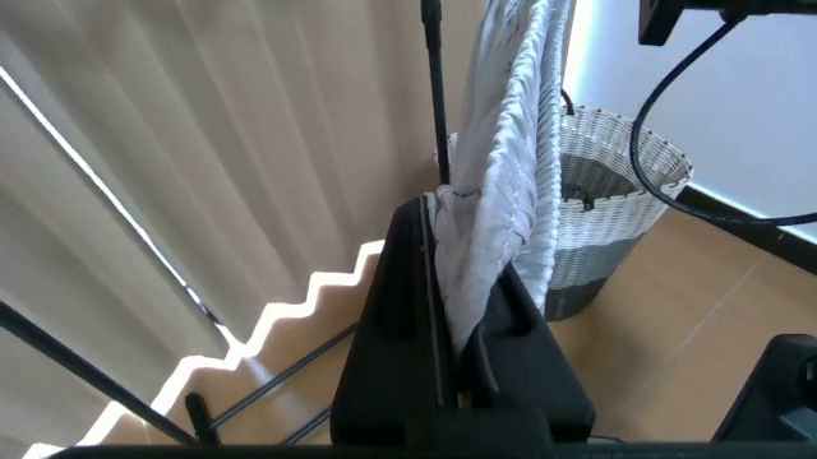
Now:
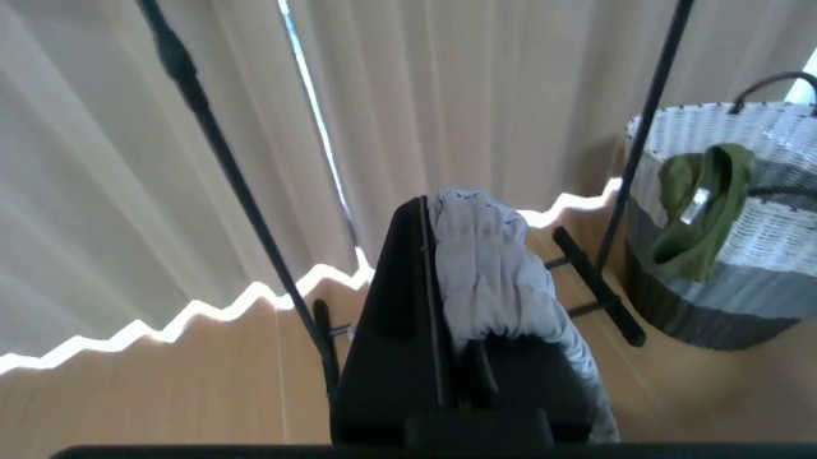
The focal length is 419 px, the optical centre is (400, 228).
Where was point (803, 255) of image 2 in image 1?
[586, 232]
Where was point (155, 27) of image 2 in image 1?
out of view
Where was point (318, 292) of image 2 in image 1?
[191, 386]
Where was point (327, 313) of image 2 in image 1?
[204, 404]
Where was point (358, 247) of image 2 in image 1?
[222, 327]
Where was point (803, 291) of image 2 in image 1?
[598, 257]
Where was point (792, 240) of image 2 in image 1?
[574, 223]
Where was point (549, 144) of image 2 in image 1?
[378, 179]
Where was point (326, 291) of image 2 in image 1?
[199, 382]
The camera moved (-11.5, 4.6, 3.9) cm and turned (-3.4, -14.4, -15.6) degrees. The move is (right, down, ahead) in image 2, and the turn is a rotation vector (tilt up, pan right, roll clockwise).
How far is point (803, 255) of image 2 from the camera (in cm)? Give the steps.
Match in image 1: (586, 232)
Lens distortion: too large to triangulate
Depth by eye ≈ 70.0 cm
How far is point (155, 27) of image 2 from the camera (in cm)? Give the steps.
Match in image 1: out of view, so can't triangulate
Depth by eye ≈ 45.5 cm
